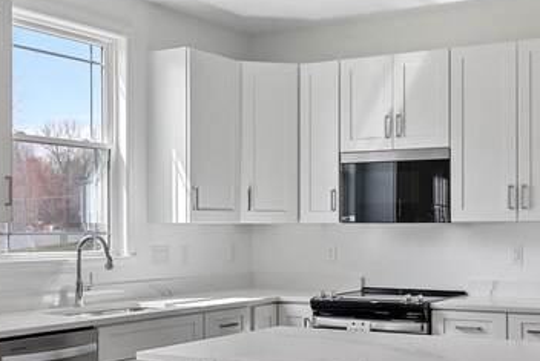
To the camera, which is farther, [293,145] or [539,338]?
[293,145]

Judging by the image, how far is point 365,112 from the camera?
5289mm

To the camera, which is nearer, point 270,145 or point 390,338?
point 390,338

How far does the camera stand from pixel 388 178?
514cm

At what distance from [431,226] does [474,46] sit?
3.81 feet

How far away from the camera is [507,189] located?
480cm

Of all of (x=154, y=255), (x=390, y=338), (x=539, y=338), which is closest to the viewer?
(x=390, y=338)

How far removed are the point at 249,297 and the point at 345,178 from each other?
3.05ft

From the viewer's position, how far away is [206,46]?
19.0 feet

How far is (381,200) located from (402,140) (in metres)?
0.37

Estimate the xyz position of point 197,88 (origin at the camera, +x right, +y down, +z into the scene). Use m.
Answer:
(-0.42, -0.53, 5.14)

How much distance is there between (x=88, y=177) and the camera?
4916 mm

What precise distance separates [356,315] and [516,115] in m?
1.42

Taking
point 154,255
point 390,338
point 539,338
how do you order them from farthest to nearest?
point 154,255 → point 539,338 → point 390,338

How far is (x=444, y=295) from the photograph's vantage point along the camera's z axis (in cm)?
510

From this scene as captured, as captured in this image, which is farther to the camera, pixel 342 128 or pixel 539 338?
pixel 342 128

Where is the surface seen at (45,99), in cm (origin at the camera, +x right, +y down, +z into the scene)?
(-117, -42, 468)

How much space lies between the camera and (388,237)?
219 inches

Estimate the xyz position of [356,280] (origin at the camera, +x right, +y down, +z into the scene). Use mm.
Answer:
(565, 650, 5648)

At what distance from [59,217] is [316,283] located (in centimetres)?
187

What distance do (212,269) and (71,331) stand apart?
190 cm

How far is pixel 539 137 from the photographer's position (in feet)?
15.5

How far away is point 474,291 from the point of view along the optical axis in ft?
17.0
